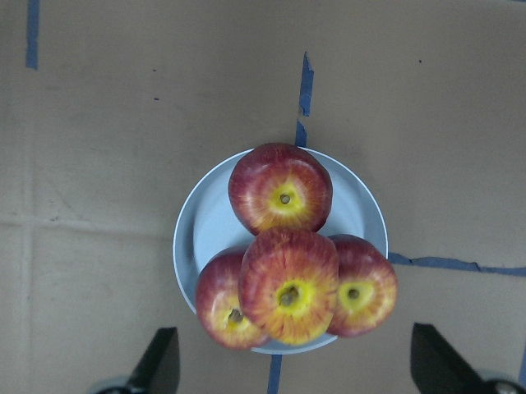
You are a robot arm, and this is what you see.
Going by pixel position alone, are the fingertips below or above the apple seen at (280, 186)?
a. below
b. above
a. below
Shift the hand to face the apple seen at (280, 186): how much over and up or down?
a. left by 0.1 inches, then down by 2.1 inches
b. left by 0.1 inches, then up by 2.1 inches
b. left by 0.1 inches, then up by 2.1 inches
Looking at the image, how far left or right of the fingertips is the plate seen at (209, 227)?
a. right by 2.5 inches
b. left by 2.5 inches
b. left by 2.5 inches
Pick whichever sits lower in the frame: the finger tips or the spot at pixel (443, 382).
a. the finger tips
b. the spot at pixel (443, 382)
b. the spot at pixel (443, 382)
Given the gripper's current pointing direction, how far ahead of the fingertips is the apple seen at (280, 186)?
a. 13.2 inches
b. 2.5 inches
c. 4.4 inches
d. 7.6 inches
c. 4.4 inches
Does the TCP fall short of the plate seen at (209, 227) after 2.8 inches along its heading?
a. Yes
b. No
a. Yes
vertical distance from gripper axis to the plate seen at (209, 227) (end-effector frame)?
Up by 0.5 inches
